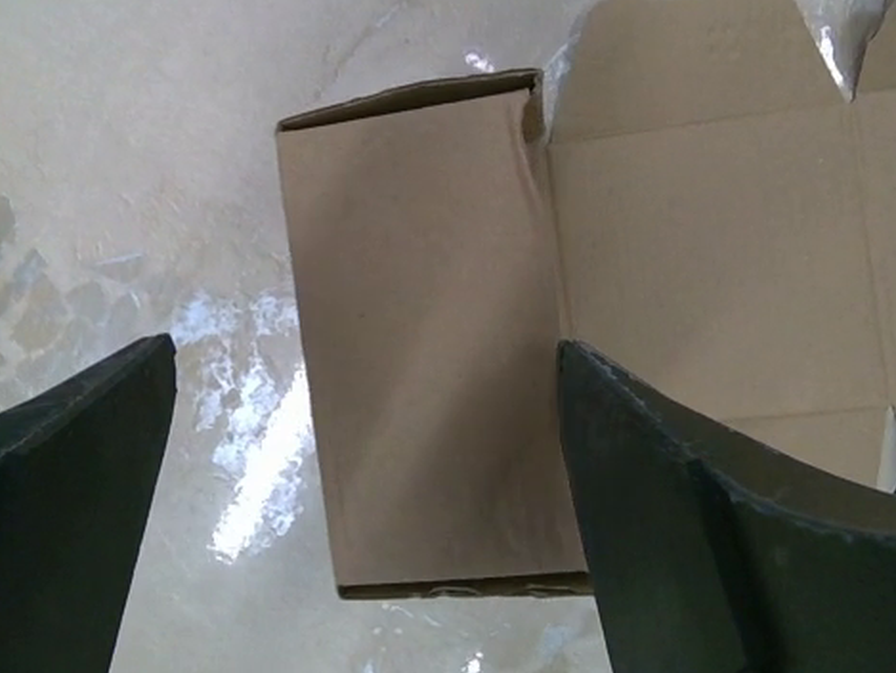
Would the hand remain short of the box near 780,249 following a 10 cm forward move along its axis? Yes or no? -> No.
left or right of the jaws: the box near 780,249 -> Right.
